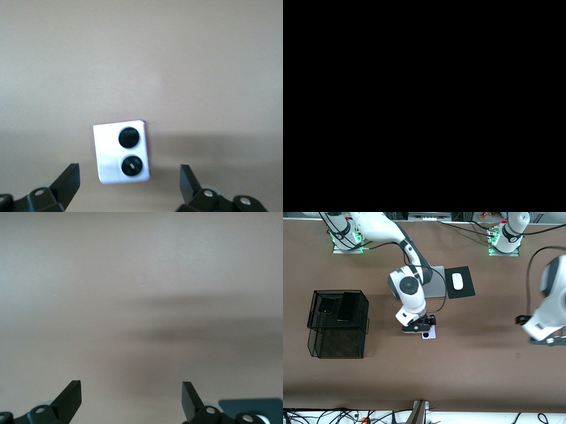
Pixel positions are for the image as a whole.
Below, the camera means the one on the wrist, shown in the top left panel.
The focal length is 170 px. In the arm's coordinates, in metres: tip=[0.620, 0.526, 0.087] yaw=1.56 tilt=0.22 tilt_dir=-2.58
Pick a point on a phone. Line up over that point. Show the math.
Phone: at (121, 152)
Where the gripper would land: (141, 153)
Error right in the picture ≈ -0.027 m
Error up in the picture ≈ 0.001 m
Picture right, in the arm's axes = (cos(yaw), sin(yaw)) = (cos(1.56), sin(1.56)) = (0.011, 1.000)
Picture up, in the arm's axes = (-sin(yaw), cos(yaw)) = (-1.000, 0.011)
Move = error right × picture right + error up × picture up = -0.027 × (0.011, 1.000) + 0.001 × (-1.000, 0.011) = (-0.001, -0.027) m
Target = tip + move = (0.620, 0.526) + (-0.001, -0.027) = (0.619, 0.499) m
Distance to move = √((-0.001)² + (-0.027)²) = 0.027 m
Already lined up (within 0.02 m)? 0.027 ≥ 0.02, so no
